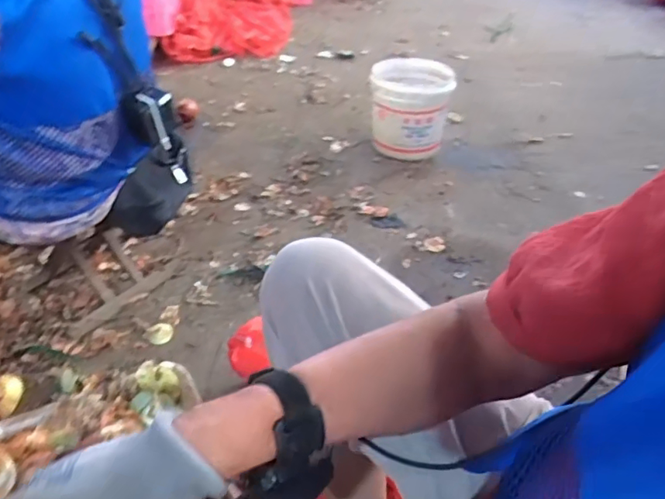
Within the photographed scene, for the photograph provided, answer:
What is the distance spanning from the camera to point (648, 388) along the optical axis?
24.9 cm

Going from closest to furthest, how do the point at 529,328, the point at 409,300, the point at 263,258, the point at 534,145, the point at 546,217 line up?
the point at 529,328 < the point at 409,300 < the point at 263,258 < the point at 546,217 < the point at 534,145

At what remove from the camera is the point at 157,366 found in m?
0.660

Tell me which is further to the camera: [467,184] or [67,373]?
[467,184]

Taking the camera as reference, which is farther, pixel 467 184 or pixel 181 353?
pixel 467 184

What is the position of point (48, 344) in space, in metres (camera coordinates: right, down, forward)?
(-0.542, 0.181, 1.026)

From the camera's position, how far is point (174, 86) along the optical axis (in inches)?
79.36

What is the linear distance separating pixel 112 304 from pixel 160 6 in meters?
1.668

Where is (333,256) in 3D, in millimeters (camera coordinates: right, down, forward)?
(1, 6, 524)

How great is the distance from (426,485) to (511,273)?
0.227m

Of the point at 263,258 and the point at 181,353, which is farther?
the point at 263,258

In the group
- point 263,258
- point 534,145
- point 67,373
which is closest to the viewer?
point 67,373

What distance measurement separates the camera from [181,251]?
4.185 feet

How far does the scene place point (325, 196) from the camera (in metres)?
1.495

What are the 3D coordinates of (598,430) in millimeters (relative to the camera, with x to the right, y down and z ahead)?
(131, 89, 265)

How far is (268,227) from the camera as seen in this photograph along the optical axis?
1.355 metres

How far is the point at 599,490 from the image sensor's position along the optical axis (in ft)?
0.810

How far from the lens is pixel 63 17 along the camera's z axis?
2.478 feet

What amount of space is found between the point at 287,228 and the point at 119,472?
1061 mm

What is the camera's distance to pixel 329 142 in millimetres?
1788

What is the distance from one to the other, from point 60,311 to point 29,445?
557mm

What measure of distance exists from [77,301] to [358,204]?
2.396 ft

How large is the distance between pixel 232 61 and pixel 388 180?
1.203 meters
